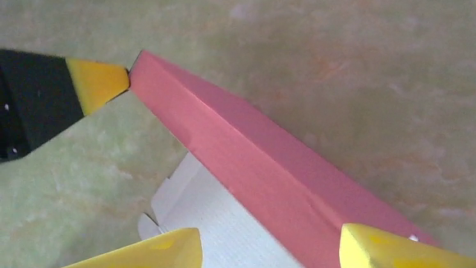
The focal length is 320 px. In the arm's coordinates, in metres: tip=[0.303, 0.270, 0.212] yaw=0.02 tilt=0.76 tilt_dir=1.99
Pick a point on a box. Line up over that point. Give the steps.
Box: at (247, 149)
Spot straight below the gripper: (311, 226)
Error right in the picture ≈ -0.032 m
Error up in the picture ≈ 0.037 m
Picture right, in the arm's axes = (cos(yaw), sin(yaw)) = (cos(0.02), sin(0.02)) = (1.000, 0.020)
Picture up, in the arm's axes = (-sin(yaw), cos(yaw)) = (-0.020, 1.000)
Move = error right × picture right + error up × picture up = -0.032 × (1.000, 0.020) + 0.037 × (-0.020, 1.000) = (-0.033, 0.036) m
Goal = tip + move = (0.303, 0.270) + (-0.033, 0.036) = (0.270, 0.306) m
Distance to move = √((-0.033)² + 0.036²) = 0.049 m
Already lined up (within 0.02 m)? 0.049 ≥ 0.02, so no
